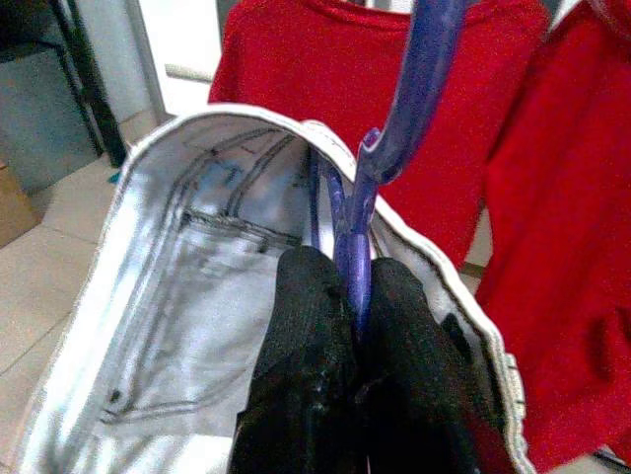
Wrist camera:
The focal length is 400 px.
**How far back from the lens is the spot at pixel (190, 177) in inches? Format: JSON**
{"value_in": 5.6}

**Taking 6 inches as the threshold, is the spot at pixel (337, 291) beyond it from the camera? Format: JSON**
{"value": false}

**The spot at pixel (288, 169) vs the spot at pixel (403, 301), which is nearer the lens? Format: JSON**
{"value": "spot at pixel (403, 301)"}

**Work out how far the spot at pixel (205, 133) is from the camera's viewpoint. Measure in inches. Format: JSON**
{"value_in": 4.8}

**What's the distance from my viewpoint to the spot at pixel (352, 31) in inches? Format: JSON**
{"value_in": 15.7}

**What distance is there between the spot at pixel (190, 177) and the spot at pixel (468, 307) in inches? Format: JSON**
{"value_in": 4.0}

